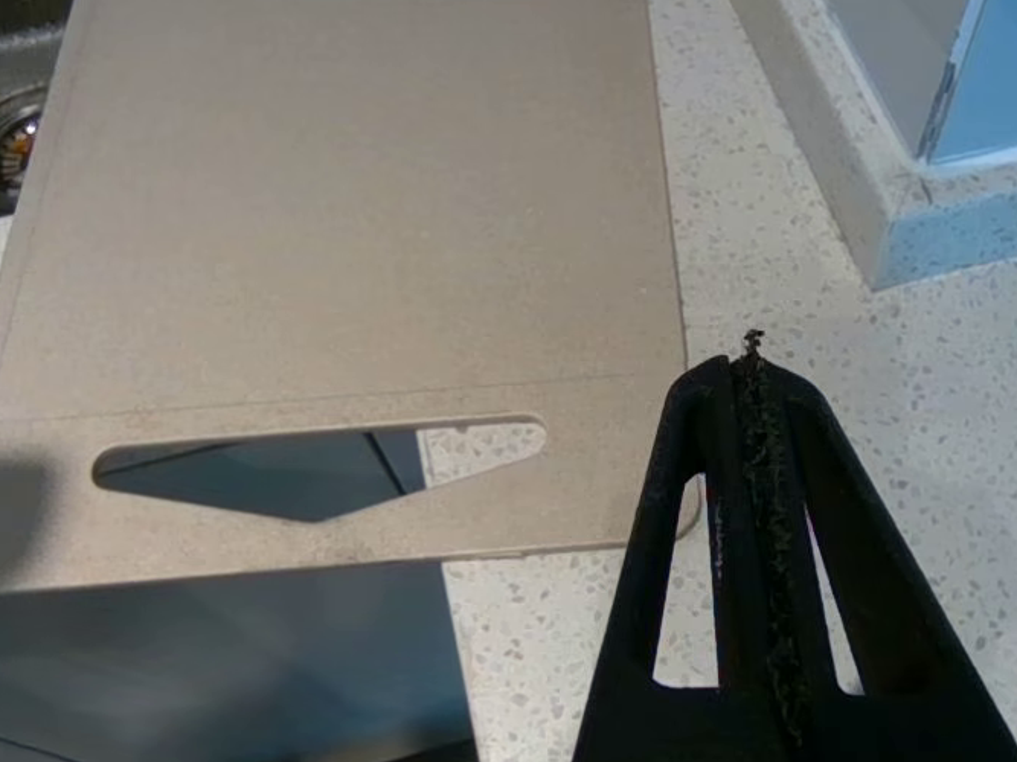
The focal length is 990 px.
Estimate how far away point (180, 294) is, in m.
0.376
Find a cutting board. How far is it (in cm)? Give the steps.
Pixel: (343, 233)
Edges: (9, 238), (665, 188)
Size in pixels = √((665 − 9)² + (238 − 188)²) = 658 px
True size ≈ 25.9 cm
Depth = focal length × true size ÷ size in pixels = 990 × 25.9 ÷ 658 = 39.0 cm
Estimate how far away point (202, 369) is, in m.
0.362
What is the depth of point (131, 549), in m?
0.324
